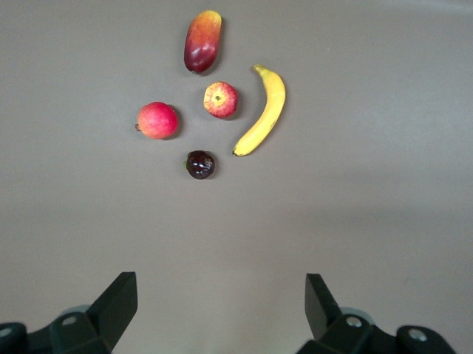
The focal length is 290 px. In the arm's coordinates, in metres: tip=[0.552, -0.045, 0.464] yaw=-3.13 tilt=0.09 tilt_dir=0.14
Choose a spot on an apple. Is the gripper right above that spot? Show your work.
Apple: at (220, 99)
Where the gripper would land: (253, 186)
Gap right in the image ≈ -0.057 m
Gap up in the image ≈ 0.178 m
Image right, in the arm's axes = (cos(yaw), sin(yaw)) = (cos(-3.13), sin(-3.13)) = (-1.000, -0.012)
Image up, in the arm's axes = (-sin(yaw), cos(yaw)) = (0.012, -1.000)
Move = gap right × image right + gap up × image up = -0.057 × (-1.000, -0.012) + 0.178 × (0.012, -1.000) = (0.059, -0.177) m
Goal = tip + move = (0.552, -0.045) + (0.059, -0.177) = (0.611, -0.222) m
Length of the move = √(0.059² + (-0.177)²) = 0.187 m
Lined up (within 0.02 m)? 0.187 ≥ 0.02, so no
